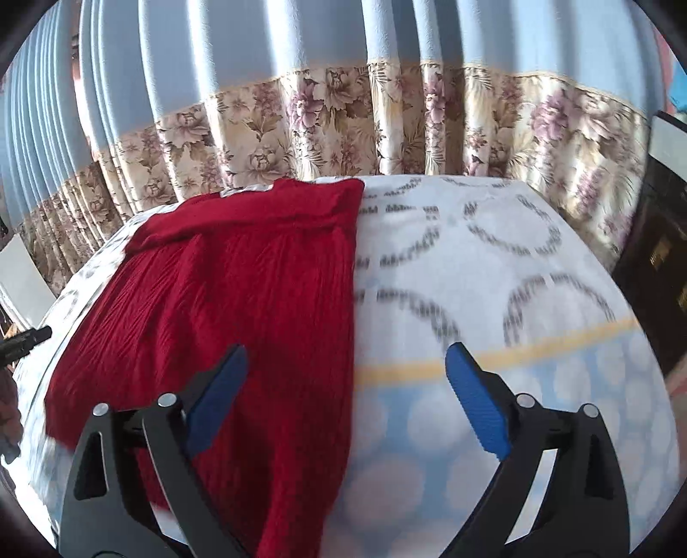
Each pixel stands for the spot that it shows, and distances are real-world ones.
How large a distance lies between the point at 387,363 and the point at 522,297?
0.154 metres

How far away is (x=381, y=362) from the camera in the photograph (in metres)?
0.198

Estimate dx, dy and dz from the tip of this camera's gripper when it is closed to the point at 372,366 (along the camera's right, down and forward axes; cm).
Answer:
(2.1, 3.4, 6.6)

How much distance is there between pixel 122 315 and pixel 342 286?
0.970ft

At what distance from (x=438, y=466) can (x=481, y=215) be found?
0.329 meters

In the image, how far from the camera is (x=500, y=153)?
0.554 metres

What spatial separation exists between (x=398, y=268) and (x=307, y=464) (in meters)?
0.210

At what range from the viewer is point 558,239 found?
0.935 ft

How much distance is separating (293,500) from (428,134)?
2.158ft

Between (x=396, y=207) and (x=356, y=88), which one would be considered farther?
(x=356, y=88)

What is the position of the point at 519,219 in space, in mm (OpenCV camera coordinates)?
(261, -82, 326)

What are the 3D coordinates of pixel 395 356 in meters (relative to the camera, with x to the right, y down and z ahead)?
(0.041, 0.065, 0.200)

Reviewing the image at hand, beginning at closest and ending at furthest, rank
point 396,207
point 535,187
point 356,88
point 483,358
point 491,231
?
point 483,358, point 491,231, point 396,207, point 535,187, point 356,88

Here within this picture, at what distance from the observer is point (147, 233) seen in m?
0.386

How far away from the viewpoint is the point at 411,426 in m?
0.153

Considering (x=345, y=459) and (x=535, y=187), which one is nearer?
(x=345, y=459)

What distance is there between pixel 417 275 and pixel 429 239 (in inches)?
2.74

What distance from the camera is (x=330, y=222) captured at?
1.068 feet

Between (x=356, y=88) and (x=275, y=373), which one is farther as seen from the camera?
(x=356, y=88)

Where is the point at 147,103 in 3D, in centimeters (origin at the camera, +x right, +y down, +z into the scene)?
(-63.3, -55.5, 54.4)

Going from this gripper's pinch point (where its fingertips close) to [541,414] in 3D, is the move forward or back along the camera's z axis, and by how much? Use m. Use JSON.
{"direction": "back", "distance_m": 0.074}

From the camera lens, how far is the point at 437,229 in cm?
32.9

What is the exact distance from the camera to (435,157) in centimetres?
55.7

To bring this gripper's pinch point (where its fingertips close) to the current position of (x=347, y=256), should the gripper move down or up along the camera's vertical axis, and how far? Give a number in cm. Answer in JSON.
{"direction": "up", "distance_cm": 5.6}

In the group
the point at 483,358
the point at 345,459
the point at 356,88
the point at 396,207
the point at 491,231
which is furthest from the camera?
the point at 356,88

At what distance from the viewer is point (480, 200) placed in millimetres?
371

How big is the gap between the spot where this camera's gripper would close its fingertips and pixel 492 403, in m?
0.077
